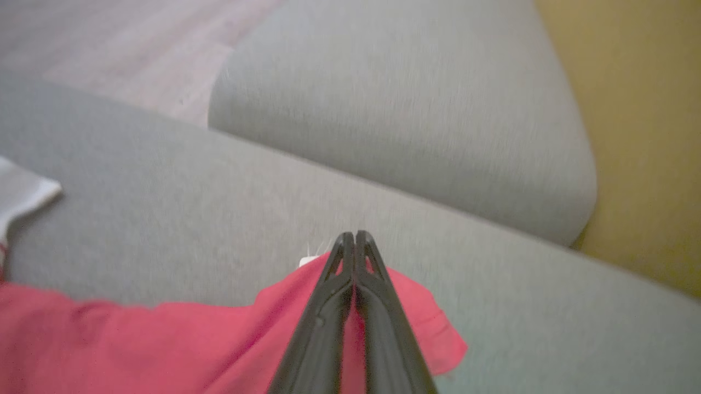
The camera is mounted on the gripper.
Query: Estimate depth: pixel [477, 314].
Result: roughly 18.2 cm
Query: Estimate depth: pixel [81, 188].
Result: roughly 18.6 cm
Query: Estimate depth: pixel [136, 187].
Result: roughly 19.6 cm
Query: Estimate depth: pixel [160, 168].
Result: roughly 21.2 cm
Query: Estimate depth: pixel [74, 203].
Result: roughly 17.8 cm
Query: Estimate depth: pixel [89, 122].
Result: roughly 23.1 cm
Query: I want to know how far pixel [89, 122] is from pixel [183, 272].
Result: roughly 19.0 cm
